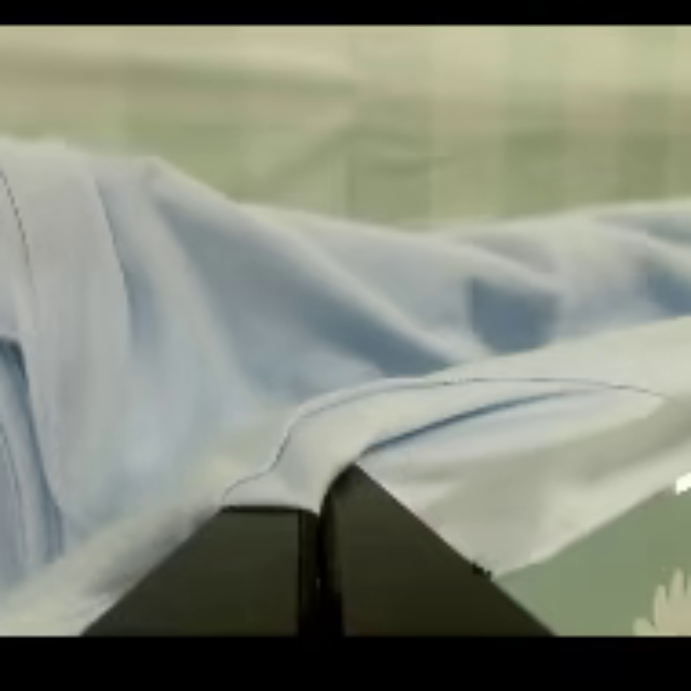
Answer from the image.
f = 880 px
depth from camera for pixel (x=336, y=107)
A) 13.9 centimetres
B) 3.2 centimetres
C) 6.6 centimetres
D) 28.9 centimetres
D
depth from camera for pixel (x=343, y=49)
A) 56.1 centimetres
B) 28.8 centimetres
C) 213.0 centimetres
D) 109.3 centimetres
B
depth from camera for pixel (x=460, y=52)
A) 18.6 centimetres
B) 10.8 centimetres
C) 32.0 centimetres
C
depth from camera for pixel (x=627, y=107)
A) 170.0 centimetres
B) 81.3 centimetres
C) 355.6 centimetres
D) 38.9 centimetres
D
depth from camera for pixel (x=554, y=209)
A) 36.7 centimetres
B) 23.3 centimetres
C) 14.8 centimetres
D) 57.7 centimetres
A
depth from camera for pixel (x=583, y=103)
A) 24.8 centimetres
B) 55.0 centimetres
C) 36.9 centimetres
C
